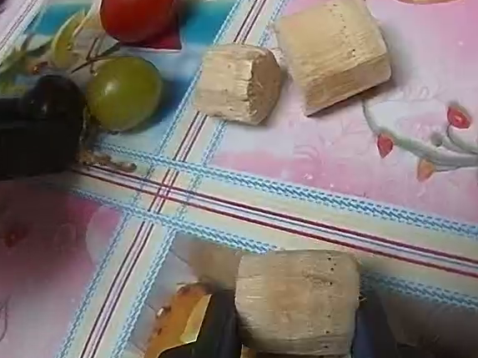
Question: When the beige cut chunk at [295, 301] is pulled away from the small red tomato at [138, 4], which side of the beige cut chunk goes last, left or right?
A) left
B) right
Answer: A

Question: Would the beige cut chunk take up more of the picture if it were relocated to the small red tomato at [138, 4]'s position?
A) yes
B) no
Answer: B

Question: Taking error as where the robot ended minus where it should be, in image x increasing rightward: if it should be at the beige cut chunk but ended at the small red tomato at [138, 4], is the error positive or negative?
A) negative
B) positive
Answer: A

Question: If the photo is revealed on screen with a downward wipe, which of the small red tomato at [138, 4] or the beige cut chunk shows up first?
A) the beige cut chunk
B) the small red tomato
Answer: B

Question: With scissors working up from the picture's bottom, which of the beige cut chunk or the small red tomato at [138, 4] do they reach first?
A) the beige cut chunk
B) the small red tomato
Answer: A

